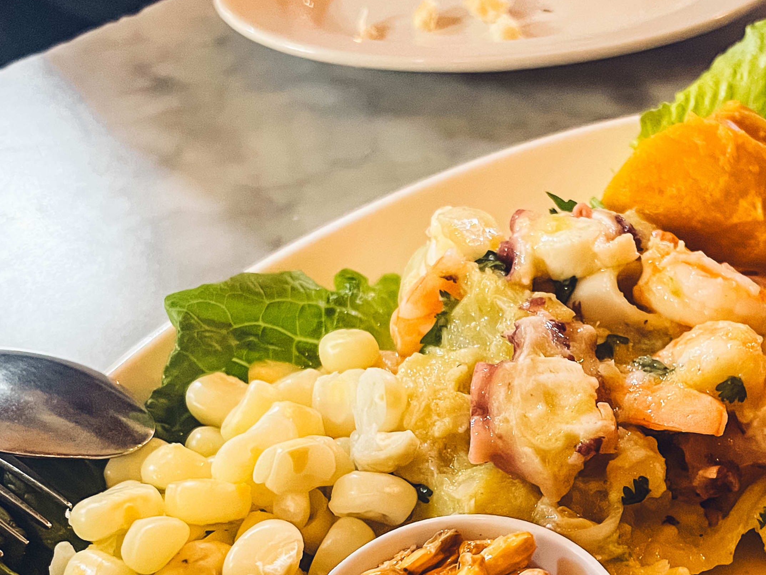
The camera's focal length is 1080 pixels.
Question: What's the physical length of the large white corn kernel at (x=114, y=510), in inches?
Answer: About 0.9in.

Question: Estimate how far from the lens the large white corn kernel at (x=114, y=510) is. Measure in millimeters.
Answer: The camera is 253mm from the large white corn kernel at (x=114, y=510).

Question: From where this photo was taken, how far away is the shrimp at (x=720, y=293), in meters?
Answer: I'd say 0.268m.

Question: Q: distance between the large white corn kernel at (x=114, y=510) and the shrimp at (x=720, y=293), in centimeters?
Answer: Roughly 15.5cm in a straight line.

